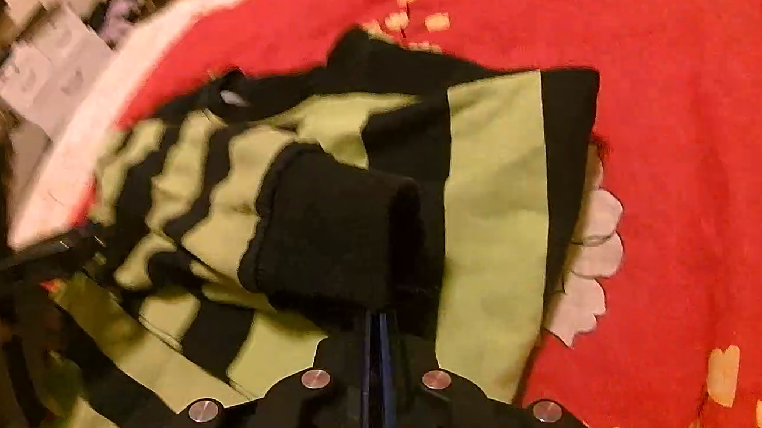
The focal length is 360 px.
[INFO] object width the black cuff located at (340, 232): 6 centimeters
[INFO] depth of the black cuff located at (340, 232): 12 centimeters
